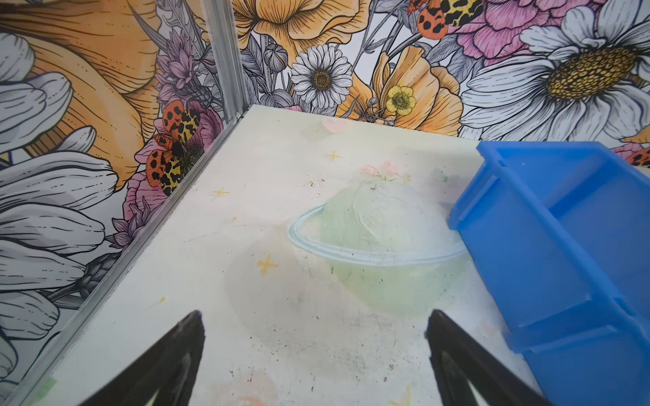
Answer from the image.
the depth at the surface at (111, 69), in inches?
Around 10.4 inches.
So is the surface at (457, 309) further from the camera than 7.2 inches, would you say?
yep
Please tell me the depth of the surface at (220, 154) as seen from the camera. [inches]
It's roughly 15.7 inches from the lens.
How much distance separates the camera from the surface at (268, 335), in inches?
8.9 inches, roughly.
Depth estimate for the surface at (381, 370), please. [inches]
That's 8.4 inches.
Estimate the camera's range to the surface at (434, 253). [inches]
11.6 inches, roughly.
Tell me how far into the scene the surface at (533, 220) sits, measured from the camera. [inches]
Maybe 8.1 inches.
